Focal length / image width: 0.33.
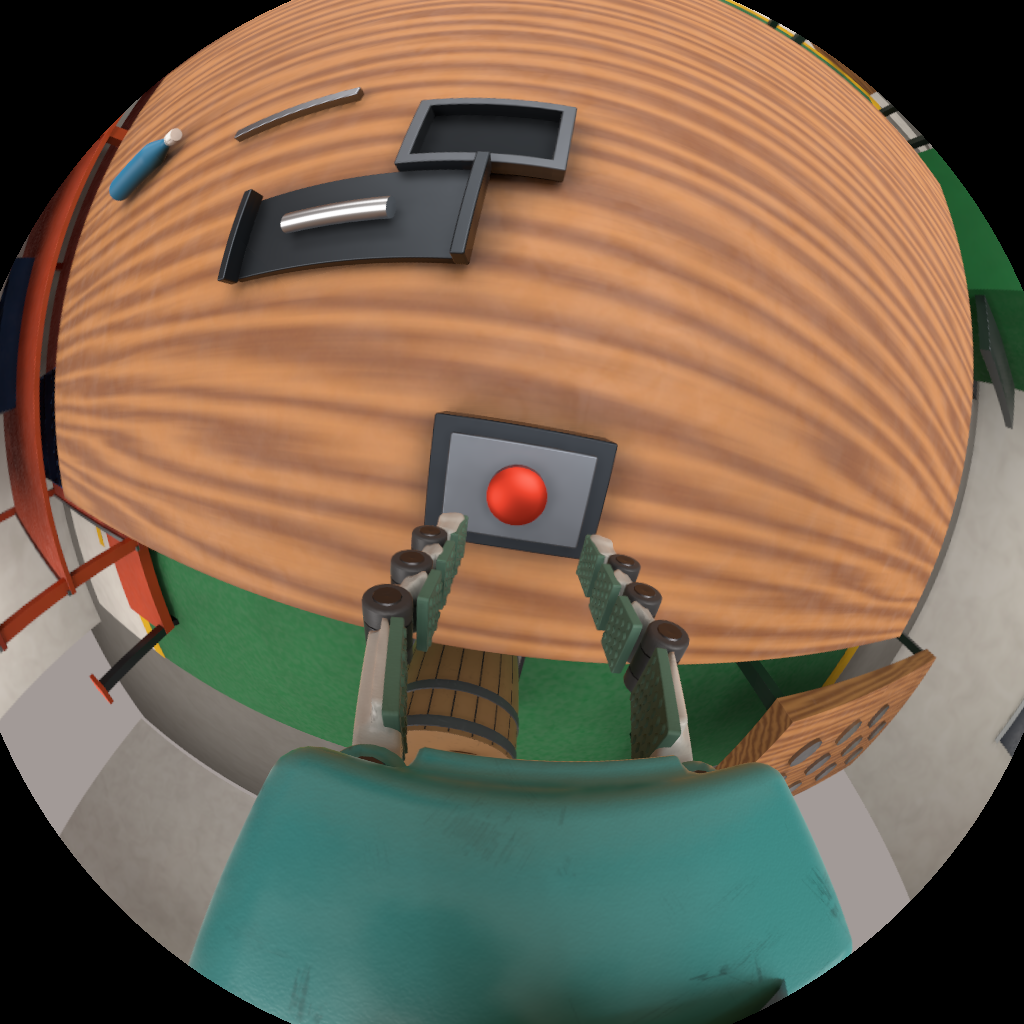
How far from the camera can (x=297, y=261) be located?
0.206 meters

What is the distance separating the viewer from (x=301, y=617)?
1456 millimetres

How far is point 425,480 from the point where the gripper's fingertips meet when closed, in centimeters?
17.3

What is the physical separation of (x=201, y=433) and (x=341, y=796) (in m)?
0.448

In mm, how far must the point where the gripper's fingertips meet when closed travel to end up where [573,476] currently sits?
115

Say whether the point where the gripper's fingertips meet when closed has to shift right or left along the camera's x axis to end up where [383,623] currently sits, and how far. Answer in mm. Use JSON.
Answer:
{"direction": "left", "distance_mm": 39}

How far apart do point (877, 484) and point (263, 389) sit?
0.787 metres

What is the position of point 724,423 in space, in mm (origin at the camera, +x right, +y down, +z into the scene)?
(201, -84, 267)

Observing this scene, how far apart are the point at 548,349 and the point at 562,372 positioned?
0.074 ft

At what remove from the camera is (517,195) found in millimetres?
202

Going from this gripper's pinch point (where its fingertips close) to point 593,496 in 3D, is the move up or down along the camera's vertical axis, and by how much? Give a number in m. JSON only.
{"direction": "up", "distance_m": 0.034}

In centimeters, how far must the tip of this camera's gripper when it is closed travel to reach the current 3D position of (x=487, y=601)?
19.8

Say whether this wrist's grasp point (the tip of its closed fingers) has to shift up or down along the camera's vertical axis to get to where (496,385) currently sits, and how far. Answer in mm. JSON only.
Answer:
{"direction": "up", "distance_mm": 126}

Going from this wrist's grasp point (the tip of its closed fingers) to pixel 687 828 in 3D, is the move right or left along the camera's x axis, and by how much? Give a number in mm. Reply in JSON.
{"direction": "right", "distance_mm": 17}

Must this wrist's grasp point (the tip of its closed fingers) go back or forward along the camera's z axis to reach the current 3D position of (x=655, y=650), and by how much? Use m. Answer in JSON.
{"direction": "back", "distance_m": 0.063}

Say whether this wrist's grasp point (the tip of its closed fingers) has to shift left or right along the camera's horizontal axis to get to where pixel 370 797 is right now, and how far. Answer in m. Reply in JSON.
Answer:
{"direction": "left", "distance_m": 0.022}

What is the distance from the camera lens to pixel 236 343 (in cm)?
24.1

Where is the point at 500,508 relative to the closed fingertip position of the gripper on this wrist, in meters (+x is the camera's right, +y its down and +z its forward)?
(-0.014, -0.025, 0.091)

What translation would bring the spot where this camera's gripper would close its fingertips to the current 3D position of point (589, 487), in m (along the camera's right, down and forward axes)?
(0.052, -0.041, 0.099)

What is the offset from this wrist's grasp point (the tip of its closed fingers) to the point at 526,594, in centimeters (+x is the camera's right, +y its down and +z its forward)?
(0.9, 6.0, 18.0)
